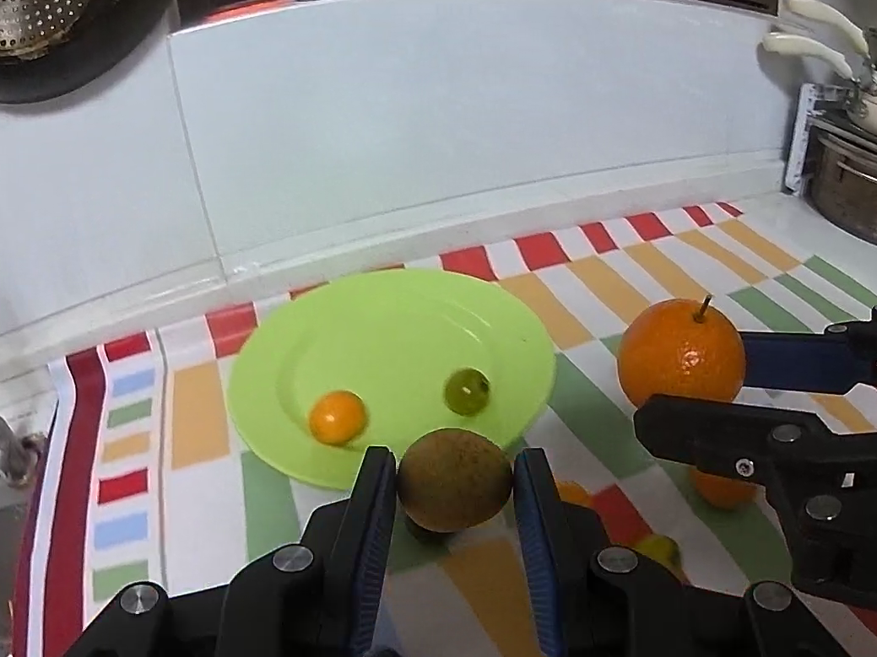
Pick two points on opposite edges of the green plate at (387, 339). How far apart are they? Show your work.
True size ≈ 21.9 cm
Opposite edges: (230, 413), (546, 331)
Apparent size = √((546 − 230)² + (413 − 331)²) = 326 px
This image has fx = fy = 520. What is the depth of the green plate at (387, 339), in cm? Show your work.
Depth = focal length × true size ÷ apparent size = 520 × 21.9 ÷ 326 = 34.9 cm
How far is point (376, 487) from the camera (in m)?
0.10
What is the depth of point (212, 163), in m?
0.35
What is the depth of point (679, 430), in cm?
12.7
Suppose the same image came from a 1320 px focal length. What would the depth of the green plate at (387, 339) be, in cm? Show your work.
Depth = focal length × true size ÷ apparent size = 1320 × 21.9 ÷ 326 = 88.7 cm
